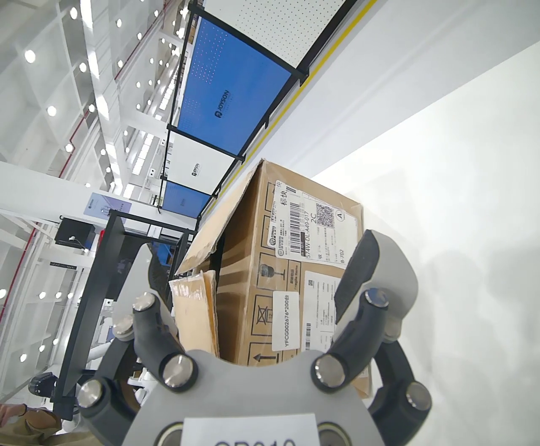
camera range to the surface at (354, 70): 134 centimeters
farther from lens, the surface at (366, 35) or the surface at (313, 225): the surface at (366, 35)
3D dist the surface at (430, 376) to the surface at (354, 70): 177 centimeters
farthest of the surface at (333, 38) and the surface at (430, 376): the surface at (333, 38)
